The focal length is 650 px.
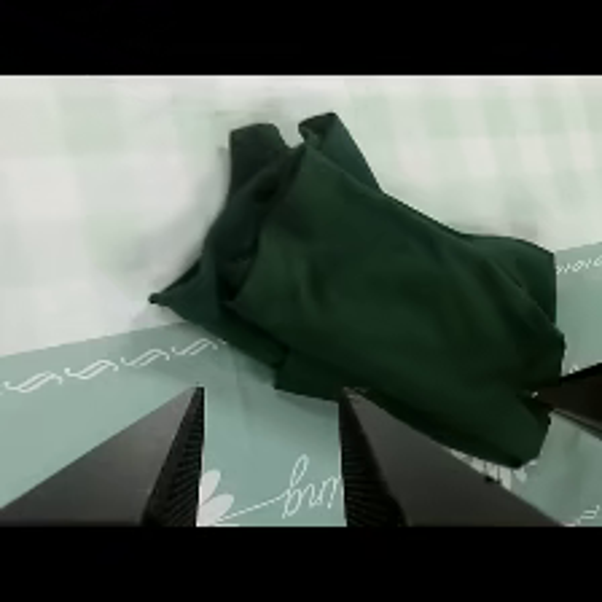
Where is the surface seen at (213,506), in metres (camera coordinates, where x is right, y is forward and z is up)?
(-0.043, 0.416, -0.126)

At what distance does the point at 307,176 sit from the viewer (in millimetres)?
435

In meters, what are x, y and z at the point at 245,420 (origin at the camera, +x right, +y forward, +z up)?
(-0.023, 0.436, -0.074)

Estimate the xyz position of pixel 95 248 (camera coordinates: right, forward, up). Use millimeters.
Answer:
(-117, 407, 40)

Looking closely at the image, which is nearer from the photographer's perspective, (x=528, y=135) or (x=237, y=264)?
(x=237, y=264)

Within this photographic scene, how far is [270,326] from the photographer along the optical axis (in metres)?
0.433

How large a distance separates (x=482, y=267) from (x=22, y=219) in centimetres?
32.3

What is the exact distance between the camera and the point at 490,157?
1.942 ft

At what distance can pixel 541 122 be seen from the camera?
2.083 feet

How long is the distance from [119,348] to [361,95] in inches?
11.40

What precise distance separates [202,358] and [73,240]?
0.111 meters

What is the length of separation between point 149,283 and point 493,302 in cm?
25.5

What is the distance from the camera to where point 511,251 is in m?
0.547

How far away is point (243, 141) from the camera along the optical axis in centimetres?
46.0

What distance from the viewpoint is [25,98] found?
400mm

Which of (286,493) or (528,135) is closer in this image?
(286,493)

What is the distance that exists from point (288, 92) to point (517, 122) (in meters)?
0.252

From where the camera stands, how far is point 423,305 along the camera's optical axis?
47.1 cm

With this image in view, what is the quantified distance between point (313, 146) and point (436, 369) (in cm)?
18.6

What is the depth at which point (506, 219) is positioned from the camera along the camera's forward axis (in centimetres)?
59.0
